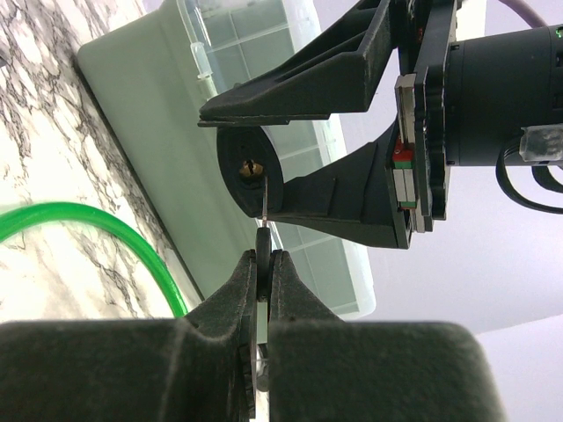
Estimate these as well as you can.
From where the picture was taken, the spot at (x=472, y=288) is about 798 mm away.
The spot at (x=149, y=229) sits 357 mm from the camera.
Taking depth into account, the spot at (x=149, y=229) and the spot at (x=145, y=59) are 163 mm apart.
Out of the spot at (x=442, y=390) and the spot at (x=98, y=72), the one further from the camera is the spot at (x=98, y=72).
